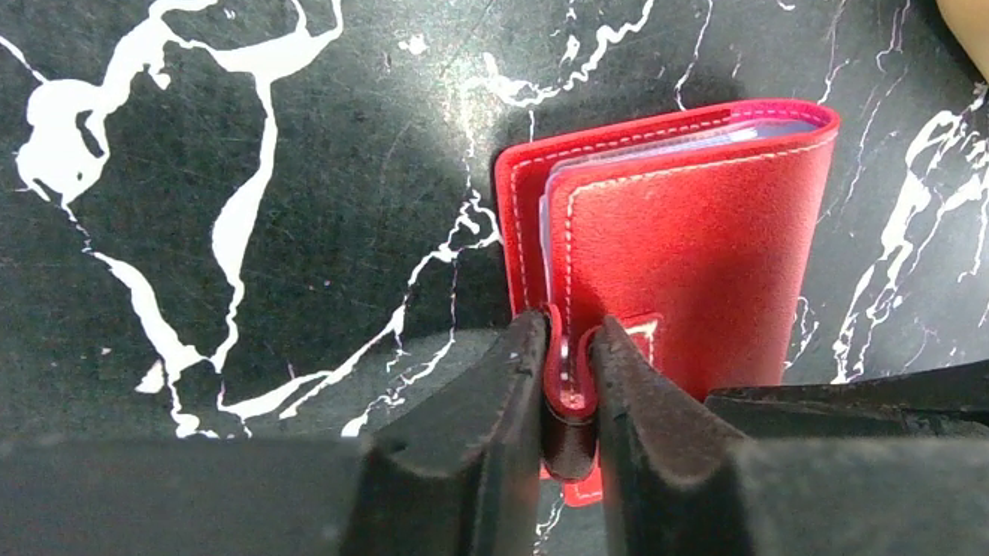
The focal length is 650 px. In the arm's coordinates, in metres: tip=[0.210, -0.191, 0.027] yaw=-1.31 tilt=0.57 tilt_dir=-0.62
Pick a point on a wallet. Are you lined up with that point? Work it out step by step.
Wallet: pixel (656, 209)
Spot straight below the gripper: (566, 323)
Offset right in the picture ≈ 0.017 m
Offset up in the picture ≈ 0.030 m
Picture right, in the arm's axes = (cos(yaw), sin(yaw)) = (cos(-1.31), sin(-1.31)) = (0.258, -0.966)
Picture up, in the arm's axes = (-sin(yaw), cos(yaw)) = (0.966, 0.258)
Move = offset right × picture right + offset up × picture up = 0.017 × (0.258, -0.966) + 0.030 × (0.966, 0.258) = (0.033, -0.009) m
New position = tip + move = (0.210, -0.191) + (0.033, -0.009) = (0.243, -0.200) m
Distance to move = √(0.033² + (-0.009)²) = 0.034 m
Lined up (within 0.02 m)? 0.034 ≥ 0.02, so no
